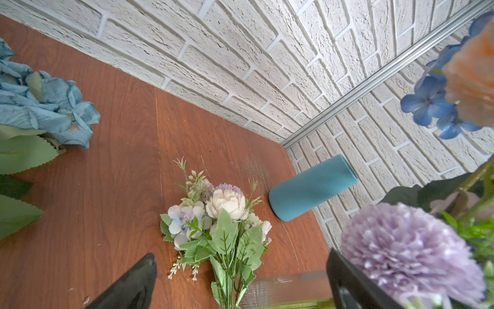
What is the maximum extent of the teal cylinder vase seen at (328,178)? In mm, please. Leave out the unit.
216
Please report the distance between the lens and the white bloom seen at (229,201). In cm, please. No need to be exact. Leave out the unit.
23
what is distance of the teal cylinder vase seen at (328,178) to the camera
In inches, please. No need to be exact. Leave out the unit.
16
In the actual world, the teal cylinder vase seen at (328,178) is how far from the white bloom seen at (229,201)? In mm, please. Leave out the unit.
278
